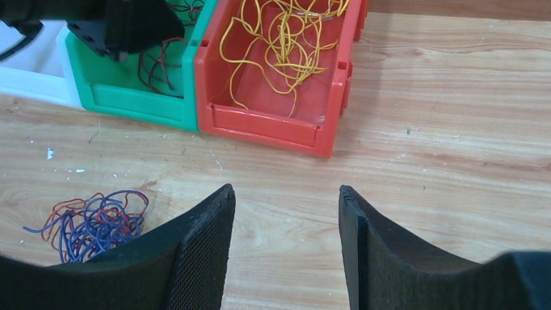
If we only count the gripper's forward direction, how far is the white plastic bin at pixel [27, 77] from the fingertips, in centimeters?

Roughly 18.6 cm.

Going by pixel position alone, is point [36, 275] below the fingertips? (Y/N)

Y.

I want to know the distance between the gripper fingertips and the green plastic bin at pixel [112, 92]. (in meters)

Estimated at 0.244 m.

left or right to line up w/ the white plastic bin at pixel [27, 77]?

Pretty sure it's left.

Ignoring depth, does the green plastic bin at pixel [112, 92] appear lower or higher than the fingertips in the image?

The green plastic bin at pixel [112, 92] is higher in the image.

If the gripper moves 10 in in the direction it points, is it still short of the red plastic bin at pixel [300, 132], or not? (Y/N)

N

